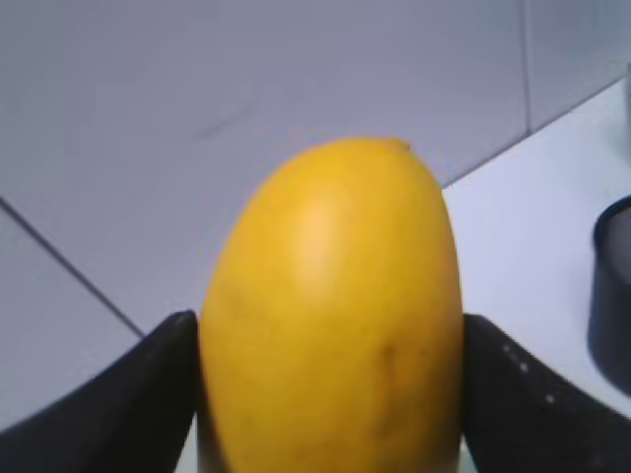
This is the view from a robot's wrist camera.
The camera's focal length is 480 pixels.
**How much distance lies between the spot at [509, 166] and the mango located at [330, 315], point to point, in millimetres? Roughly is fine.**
about 384 millimetres

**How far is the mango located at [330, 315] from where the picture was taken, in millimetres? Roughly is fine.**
about 84 millimetres

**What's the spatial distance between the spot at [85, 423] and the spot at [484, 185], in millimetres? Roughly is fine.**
about 392 millimetres

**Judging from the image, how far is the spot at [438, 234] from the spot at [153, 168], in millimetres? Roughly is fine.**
about 259 millimetres

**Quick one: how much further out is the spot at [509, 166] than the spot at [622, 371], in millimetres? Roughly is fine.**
about 158 millimetres

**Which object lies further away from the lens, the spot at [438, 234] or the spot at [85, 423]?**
the spot at [438, 234]

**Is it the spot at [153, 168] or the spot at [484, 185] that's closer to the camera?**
the spot at [153, 168]

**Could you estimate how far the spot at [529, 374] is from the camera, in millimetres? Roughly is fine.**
about 88 millimetres

